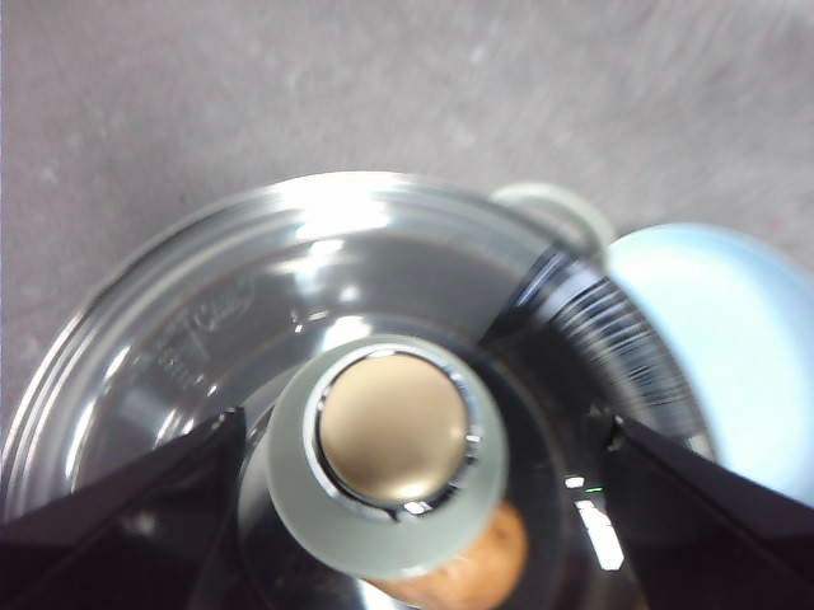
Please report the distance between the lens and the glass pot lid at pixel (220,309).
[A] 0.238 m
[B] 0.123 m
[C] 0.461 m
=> A
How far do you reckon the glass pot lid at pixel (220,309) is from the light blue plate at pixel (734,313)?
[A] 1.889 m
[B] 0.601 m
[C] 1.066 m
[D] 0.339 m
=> D
